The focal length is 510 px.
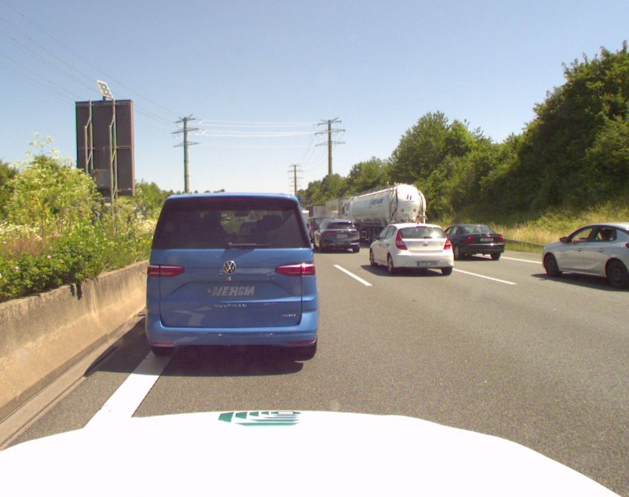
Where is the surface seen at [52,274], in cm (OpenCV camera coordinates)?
(-291, 29, 531)

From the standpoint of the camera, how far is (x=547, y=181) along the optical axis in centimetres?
3714

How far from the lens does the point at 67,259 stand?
18.9ft

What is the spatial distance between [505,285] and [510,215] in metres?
30.3

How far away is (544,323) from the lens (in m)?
7.78

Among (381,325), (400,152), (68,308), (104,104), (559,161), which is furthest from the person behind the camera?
(400,152)

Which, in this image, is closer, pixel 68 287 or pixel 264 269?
pixel 264 269

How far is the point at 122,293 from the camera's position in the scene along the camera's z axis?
796 cm

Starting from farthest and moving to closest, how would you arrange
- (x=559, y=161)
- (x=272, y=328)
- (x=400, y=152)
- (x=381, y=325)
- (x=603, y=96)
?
(x=400, y=152), (x=559, y=161), (x=603, y=96), (x=381, y=325), (x=272, y=328)

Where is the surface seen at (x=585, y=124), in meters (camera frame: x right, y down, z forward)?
(17.29, -8.05, 34.96)

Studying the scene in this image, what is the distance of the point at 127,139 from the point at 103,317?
16.7 feet

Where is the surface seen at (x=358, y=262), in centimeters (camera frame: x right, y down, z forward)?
(150, 50, 1933)

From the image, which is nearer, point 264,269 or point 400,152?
point 264,269

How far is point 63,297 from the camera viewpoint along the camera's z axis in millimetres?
5625

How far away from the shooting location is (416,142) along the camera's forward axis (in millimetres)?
67109

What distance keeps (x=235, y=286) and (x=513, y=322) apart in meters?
4.76

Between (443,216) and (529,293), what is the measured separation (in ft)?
153

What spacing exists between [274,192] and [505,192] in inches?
1599

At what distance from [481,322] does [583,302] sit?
3087mm

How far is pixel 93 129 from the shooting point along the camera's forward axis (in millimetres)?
10506

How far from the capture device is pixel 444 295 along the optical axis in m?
10.8

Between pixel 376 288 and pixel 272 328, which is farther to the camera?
pixel 376 288

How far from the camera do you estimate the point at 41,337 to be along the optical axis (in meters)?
4.99
